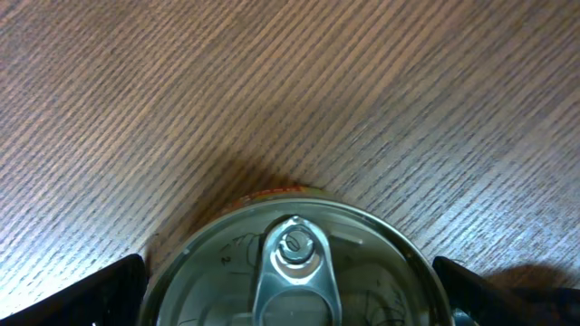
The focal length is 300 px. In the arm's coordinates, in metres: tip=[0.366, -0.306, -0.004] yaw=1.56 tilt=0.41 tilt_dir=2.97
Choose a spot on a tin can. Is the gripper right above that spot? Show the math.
Tin can: at (299, 262)
Spot straight below the gripper: (286, 269)
Error right in the image ≈ 0.002 m
Error up in the image ≈ 0.010 m
Image right, in the arm's axes = (cos(yaw), sin(yaw)) = (cos(1.56), sin(1.56)) = (0.011, 1.000)
Image up, in the arm's axes = (-sin(yaw), cos(yaw)) = (-1.000, 0.011)
Move = error right * image right + error up * image up = 0.002 * (0.011, 1.000) + 0.010 * (-1.000, 0.011) = (-0.010, 0.002) m
Goal = tip + move = (0.366, -0.306) + (-0.010, 0.002) = (0.356, -0.304) m
Distance to move = sqrt((-0.010)^2 + 0.002^2) = 0.010 m
Lined up (within 0.02 m)? 0.010 < 0.02, so yes
